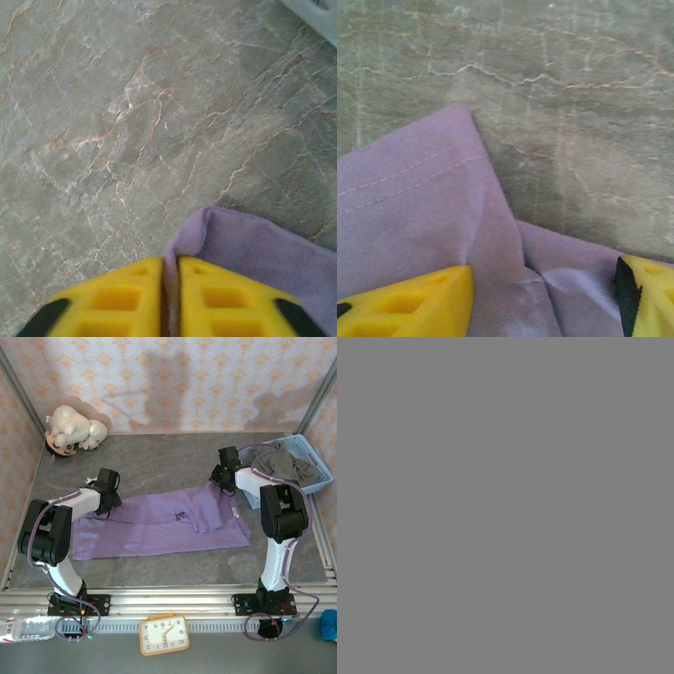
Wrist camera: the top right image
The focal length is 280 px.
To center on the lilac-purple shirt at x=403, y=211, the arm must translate left.
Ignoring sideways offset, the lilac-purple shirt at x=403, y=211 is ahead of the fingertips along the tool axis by 0.8in.
